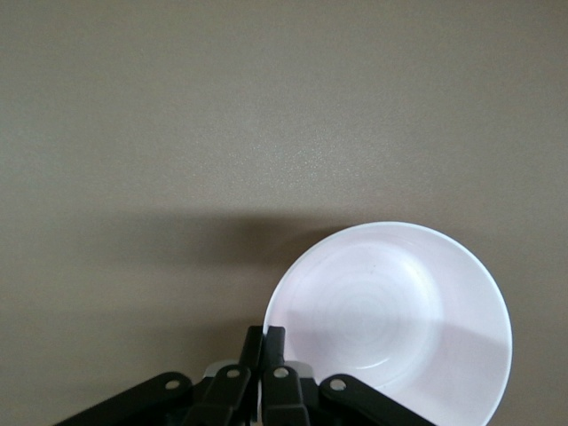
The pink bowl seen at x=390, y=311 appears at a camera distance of 19.2 cm.
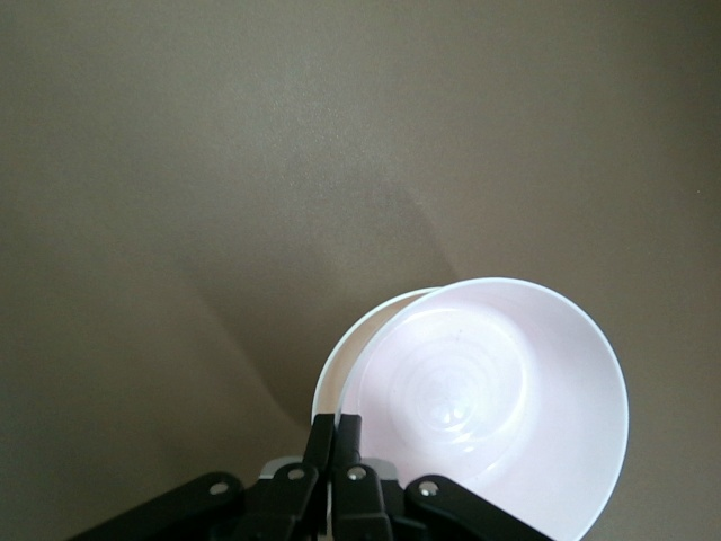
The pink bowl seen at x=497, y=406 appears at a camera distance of 20.2 cm.
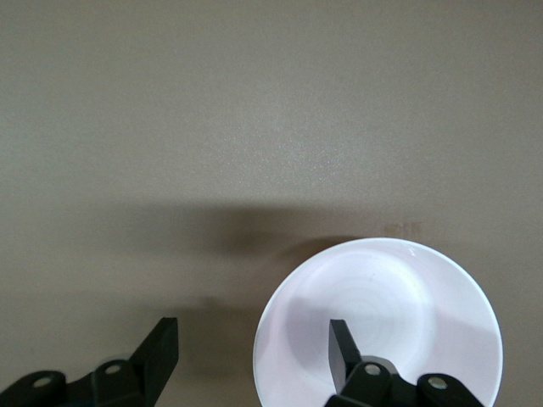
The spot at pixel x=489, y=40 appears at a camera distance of 18.7 cm.
